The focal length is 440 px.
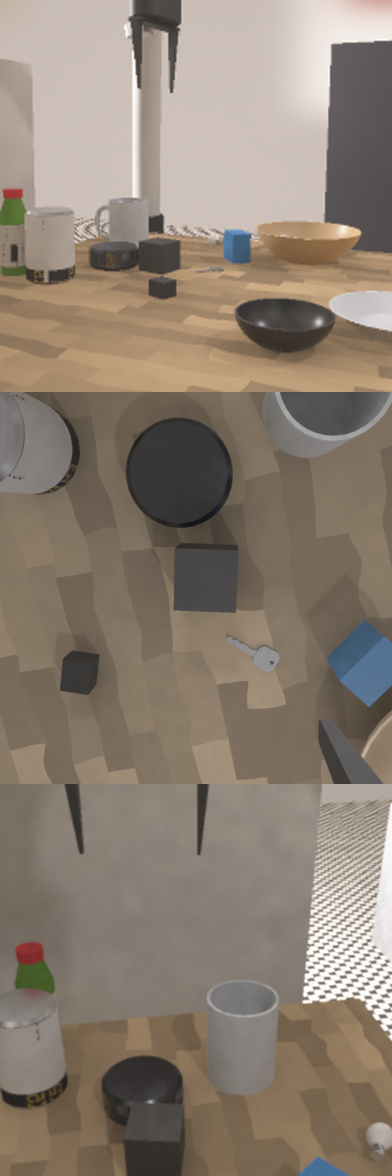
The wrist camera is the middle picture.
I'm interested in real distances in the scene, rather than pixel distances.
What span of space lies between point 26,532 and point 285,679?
270 mm

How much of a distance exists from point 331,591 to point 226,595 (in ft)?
0.350

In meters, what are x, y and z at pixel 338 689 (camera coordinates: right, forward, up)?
(0.134, 0.404, -0.095)

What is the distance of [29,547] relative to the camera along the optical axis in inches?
15.90

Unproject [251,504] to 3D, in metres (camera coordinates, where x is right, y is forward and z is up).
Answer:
(0.049, 0.380, 0.073)

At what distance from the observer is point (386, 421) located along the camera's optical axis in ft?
1.175

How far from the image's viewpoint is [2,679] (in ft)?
1.410

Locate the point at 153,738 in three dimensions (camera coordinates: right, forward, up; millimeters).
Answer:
(-41, 429, -146)

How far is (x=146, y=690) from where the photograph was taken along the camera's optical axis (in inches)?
16.54

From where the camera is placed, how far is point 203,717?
42.1cm

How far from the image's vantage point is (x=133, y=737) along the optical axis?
0.430 metres

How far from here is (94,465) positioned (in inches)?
15.18

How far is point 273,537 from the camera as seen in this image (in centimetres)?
38.4

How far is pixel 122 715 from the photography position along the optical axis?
427 millimetres
